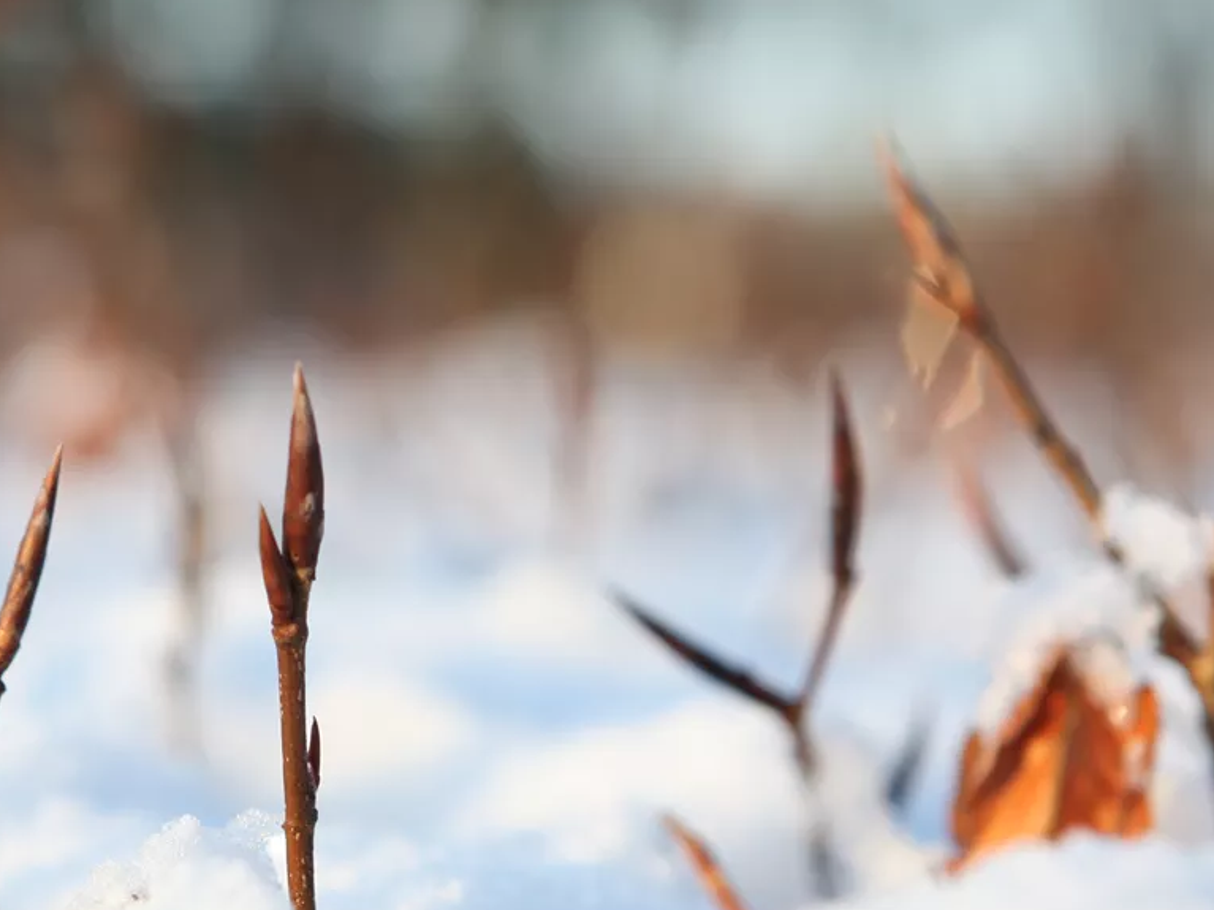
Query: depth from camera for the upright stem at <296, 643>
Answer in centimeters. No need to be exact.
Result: 23 cm
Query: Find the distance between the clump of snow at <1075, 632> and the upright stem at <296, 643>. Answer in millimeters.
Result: 95 mm
